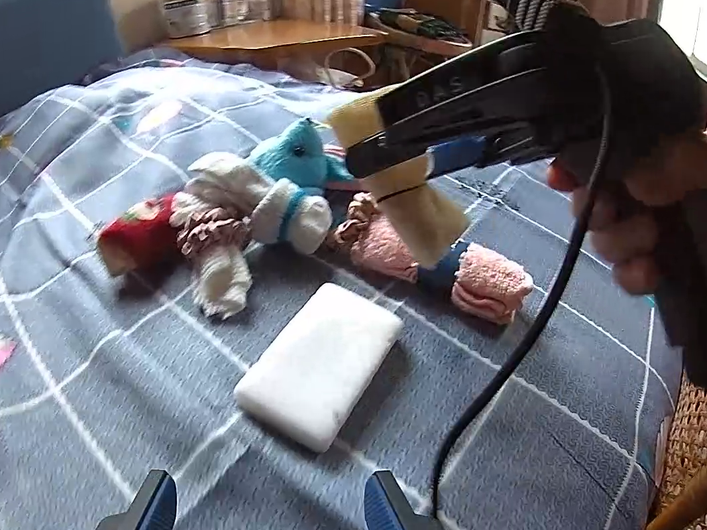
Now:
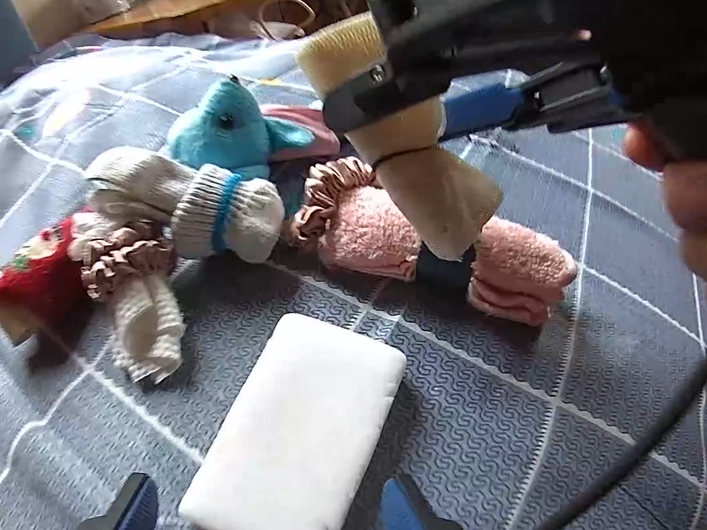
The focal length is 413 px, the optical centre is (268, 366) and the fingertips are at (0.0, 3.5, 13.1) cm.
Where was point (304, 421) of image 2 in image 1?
[329, 347]
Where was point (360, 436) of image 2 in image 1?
[365, 365]
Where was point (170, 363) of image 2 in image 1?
[236, 306]
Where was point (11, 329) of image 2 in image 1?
[112, 263]
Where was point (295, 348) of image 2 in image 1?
[326, 306]
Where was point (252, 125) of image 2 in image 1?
[317, 158]
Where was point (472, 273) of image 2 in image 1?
[456, 279]
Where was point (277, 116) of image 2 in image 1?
[334, 154]
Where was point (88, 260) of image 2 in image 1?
[186, 225]
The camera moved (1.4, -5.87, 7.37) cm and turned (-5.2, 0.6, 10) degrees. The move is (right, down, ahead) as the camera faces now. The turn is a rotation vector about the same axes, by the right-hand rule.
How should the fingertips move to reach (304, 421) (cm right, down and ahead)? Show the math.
In image 1: (329, 347)
Lens distortion: small
With the camera's turn undone = (329, 347) rotated by (5.2, -0.6, -10) degrees = (318, 299)
Disparity in y = 299 - 421 = -122 px
Pixels from centre = 299 - 366 = -67 px
Depth = (focal length · move down - pixels from centre · move ahead) / disparity = (413 · (-5.87) - (-67) · 7.37) / (-122) = (-2424.31 - (-493.79)) / (-122) = -1930.52 / (-122) = 15.8 cm
Right of the camera = (x - centre x) · depth / focal length = (304 - 268) · 15.8 / 413 = 1.4 cm
Down from the camera = (y - centre y) · depth / focal length = (421 - 366) · 15.8 / 413 = 2.1 cm
From the fingertips = (right, down, depth) - fingertips = (1.4, 2.1, 15.8) - (0.0, 3.5, 13.1) = (1.4, -1.4, 2.7) cm
Between the fingers? no
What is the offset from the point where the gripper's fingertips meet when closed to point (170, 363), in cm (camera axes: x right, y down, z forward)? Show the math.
In image 1: (236, 306)
Lens distortion: small
With the camera's turn undone = (236, 306) rotated by (5.2, -0.6, -10) degrees = (218, 274)
Disparity in y = 274 - 363 = -89 px
Pixels from centre = 274 - 366 = -92 px
Depth = (focal length · move down - pixels from centre · move ahead) / disparity = (413 · (-5.87) - (-92) · 7.37) / (-89) = (-2424.31 - (-678.04)) / (-89) = -1746.27 / (-89) = 19.6 cm
Right of the camera = (x - centre x) · depth / focal length = (170 - 268) · 19.6 / 413 = -4.7 cm
Down from the camera = (y - centre y) · depth / focal length = (363 - 366) · 19.6 / 413 = -0.1 cm
From the fingertips = (right, down, depth) - fingertips = (-4.7, -0.1, 19.6) - (0.0, 3.5, 13.1) = (-4.7, -3.6, 6.5) cm
Between the fingers? no
